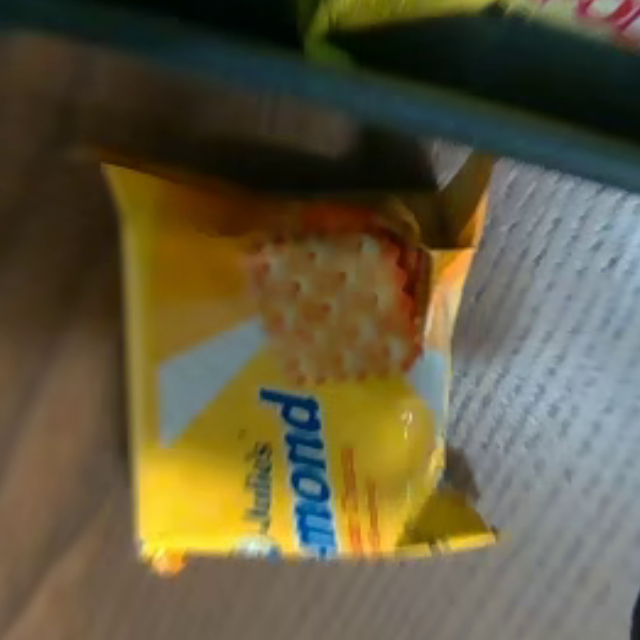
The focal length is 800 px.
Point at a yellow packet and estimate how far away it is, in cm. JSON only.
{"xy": [293, 290], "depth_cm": 11.1}
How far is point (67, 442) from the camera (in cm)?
15.3
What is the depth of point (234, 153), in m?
0.132
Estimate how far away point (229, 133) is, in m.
0.131
